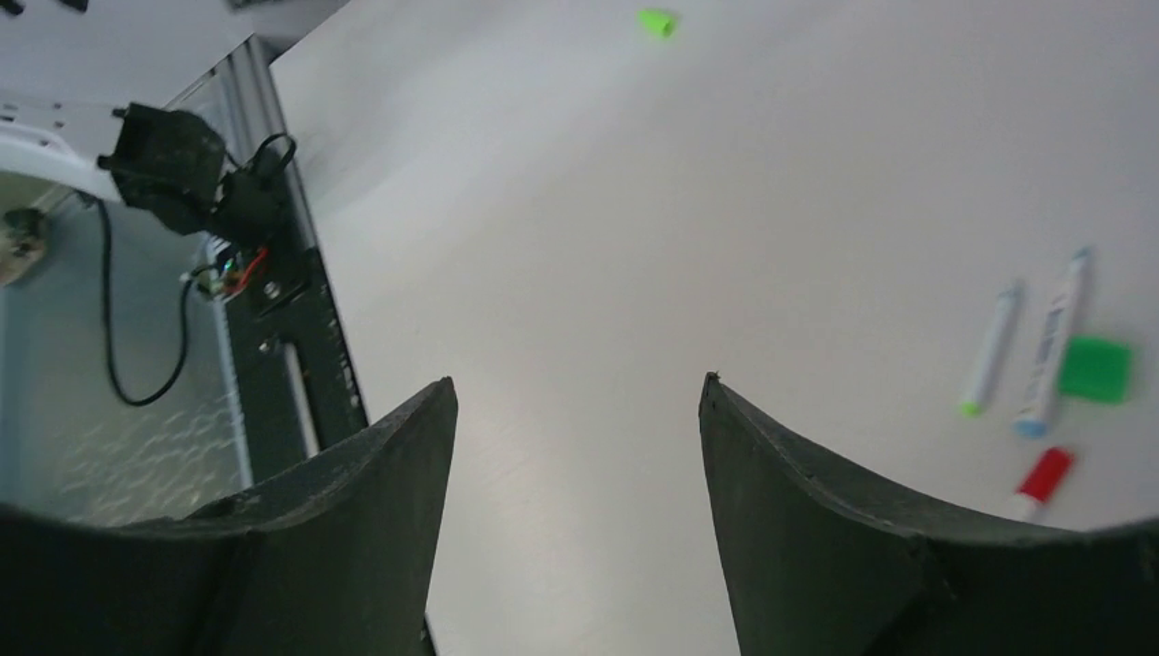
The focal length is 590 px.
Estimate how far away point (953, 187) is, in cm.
36.9
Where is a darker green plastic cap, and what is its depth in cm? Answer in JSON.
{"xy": [1095, 371], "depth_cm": 30.5}
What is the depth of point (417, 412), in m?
0.117
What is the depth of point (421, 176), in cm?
54.9
